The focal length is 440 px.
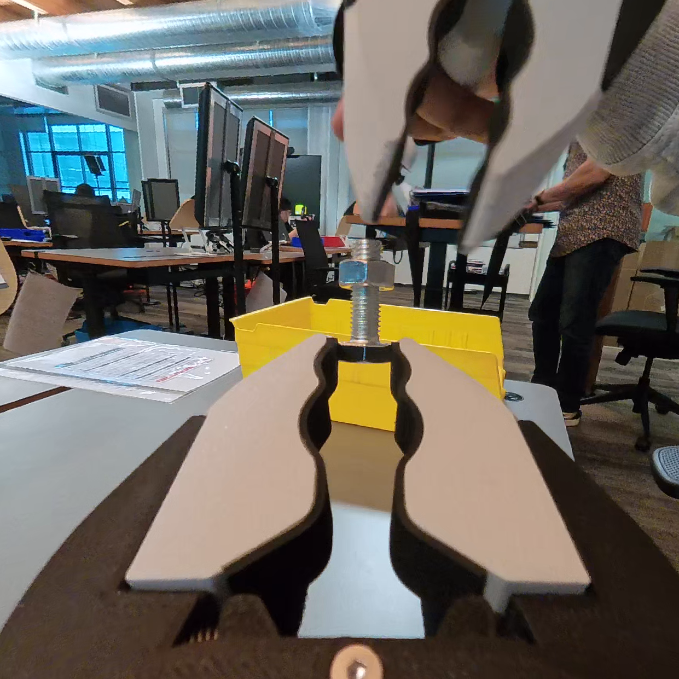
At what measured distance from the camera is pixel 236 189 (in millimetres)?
1224

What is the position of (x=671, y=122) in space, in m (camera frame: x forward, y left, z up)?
(0.238, -0.180, 0.116)

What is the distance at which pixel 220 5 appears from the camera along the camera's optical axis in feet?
15.69

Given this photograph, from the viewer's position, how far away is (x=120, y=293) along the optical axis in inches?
134.91

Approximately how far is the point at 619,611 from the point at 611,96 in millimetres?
270

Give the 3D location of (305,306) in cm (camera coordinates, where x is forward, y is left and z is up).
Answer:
(65.3, 4.8, 4.5)

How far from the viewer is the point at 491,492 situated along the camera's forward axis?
0.241ft

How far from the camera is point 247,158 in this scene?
139.2 cm

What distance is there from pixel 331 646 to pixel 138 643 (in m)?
0.03

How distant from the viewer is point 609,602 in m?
0.06

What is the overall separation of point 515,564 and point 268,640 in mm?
36

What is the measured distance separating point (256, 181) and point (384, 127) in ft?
4.73

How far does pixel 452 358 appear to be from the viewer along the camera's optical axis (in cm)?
40.4

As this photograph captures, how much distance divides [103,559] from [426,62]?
13.5cm

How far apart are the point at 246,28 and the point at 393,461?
5.62 metres

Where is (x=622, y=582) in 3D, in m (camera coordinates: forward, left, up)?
(0.058, -0.041, -0.035)

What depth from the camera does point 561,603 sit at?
0.185 ft

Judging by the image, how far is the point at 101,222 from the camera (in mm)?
3708
